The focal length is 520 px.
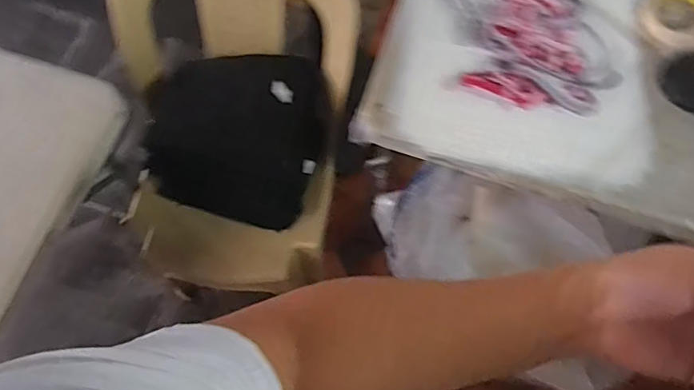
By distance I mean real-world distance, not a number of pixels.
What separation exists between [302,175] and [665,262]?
0.743 meters

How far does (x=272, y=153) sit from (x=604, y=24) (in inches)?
23.23

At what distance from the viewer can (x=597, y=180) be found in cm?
75.8

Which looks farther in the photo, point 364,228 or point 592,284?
point 364,228

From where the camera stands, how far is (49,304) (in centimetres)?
146.7

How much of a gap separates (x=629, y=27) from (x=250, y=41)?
0.650 meters

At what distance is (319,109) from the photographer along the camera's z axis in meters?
0.951

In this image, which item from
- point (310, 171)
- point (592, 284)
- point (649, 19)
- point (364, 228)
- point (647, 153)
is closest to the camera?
point (592, 284)

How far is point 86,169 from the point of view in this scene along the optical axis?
0.750 meters

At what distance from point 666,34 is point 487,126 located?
32.9 centimetres

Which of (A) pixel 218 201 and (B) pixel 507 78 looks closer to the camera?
(B) pixel 507 78

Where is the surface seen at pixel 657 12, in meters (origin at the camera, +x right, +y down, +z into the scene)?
(0.491, -0.291, 0.854)

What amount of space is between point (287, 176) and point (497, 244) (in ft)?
1.351

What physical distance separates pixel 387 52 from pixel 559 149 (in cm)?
29.3

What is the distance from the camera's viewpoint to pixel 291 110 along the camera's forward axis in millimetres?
938

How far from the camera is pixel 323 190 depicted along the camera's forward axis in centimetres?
107.4

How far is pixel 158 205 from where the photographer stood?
1.042m

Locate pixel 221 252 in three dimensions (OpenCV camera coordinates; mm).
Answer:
(-268, 123, 1090)

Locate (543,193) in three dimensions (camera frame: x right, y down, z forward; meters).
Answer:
(0.281, -0.003, 0.764)

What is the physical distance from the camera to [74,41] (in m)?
1.801

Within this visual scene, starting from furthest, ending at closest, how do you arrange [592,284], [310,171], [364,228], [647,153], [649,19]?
[364,228] → [310,171] → [649,19] → [647,153] → [592,284]

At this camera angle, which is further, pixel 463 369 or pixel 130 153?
pixel 130 153

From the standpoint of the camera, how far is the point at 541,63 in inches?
32.13
